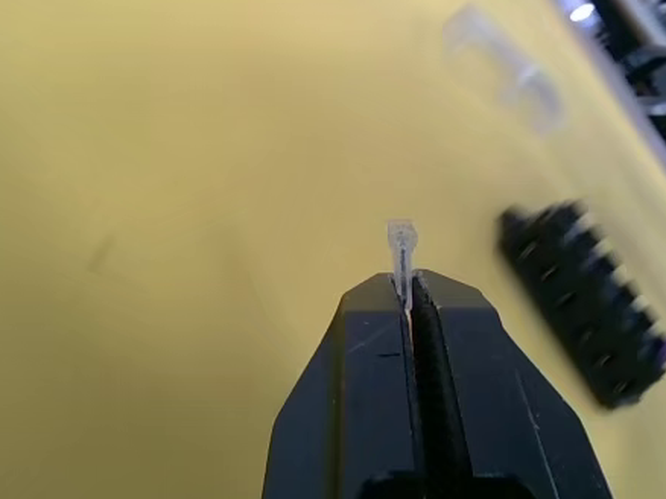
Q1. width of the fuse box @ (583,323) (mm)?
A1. 40 millimeters

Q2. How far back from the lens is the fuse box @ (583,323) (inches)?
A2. 10.5 inches

